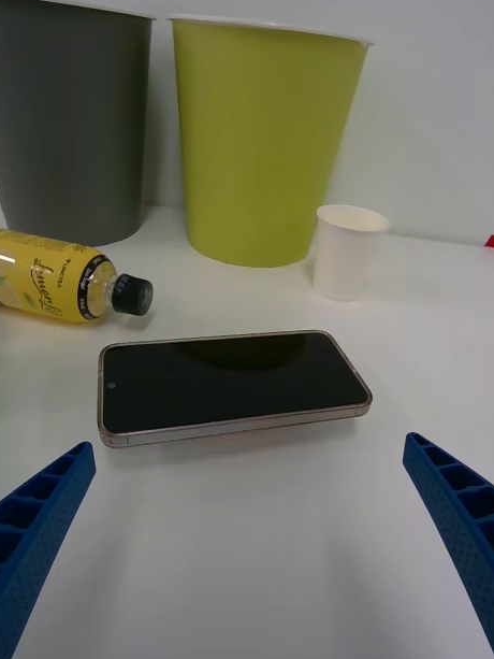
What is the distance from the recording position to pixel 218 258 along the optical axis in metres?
0.49

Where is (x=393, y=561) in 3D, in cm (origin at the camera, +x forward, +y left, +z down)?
(21.4, -7.5, 11.9)

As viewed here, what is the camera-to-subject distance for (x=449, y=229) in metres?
0.62

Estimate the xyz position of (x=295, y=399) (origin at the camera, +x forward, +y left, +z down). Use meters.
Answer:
(0.252, -0.029, 0.042)

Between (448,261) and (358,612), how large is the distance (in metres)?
0.48

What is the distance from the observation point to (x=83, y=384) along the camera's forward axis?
29.8cm

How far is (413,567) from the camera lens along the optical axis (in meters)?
0.21

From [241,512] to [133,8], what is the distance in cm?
56.9

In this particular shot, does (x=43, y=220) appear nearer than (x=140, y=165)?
Yes

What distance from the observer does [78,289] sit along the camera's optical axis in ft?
1.06

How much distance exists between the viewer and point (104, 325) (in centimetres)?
36.0

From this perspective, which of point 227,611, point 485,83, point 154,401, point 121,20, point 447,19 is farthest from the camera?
point 485,83

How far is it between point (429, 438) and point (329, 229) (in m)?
0.20

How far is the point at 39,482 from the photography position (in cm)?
12.3

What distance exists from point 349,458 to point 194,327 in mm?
174

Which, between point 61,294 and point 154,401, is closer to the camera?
point 154,401

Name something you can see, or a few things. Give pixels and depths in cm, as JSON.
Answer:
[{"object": "yellow-labelled bottle", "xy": [58, 288], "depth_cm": 32.2}, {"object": "phone", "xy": [233, 383], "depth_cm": 25.8}]

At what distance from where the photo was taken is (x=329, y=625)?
187 mm
